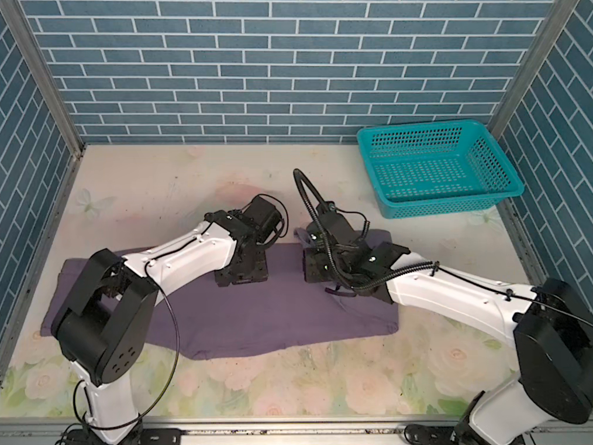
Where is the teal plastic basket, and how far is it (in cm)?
(417, 181), 115.9 cm
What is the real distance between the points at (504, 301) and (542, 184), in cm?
68.3
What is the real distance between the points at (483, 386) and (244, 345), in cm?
46.9
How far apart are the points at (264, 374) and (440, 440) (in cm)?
33.2
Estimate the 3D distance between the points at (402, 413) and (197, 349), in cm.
40.5
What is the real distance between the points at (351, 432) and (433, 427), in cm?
14.6
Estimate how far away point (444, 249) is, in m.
1.020
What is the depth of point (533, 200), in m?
1.068
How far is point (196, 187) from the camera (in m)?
1.142
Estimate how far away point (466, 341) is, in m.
0.889
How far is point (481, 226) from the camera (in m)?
1.074
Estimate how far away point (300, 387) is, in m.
0.825
